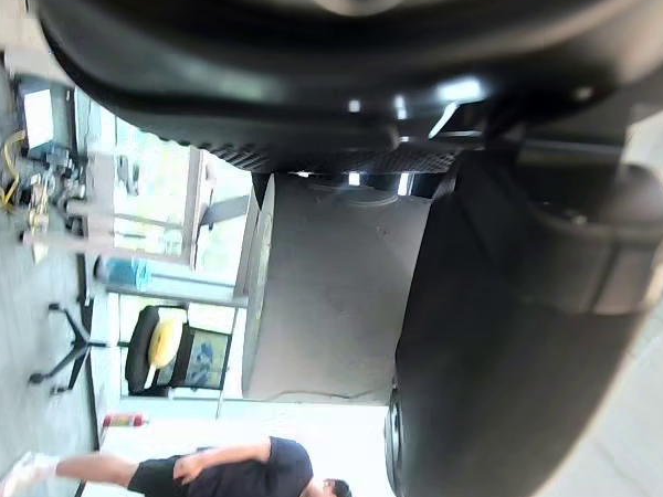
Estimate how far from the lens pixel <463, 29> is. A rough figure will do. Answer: ~4 centimetres
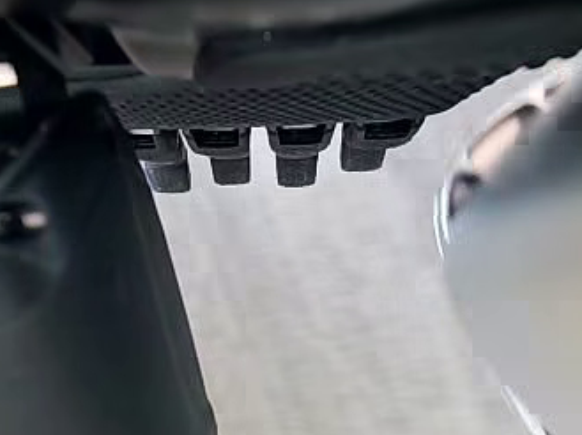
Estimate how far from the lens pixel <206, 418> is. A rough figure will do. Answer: ~7 centimetres
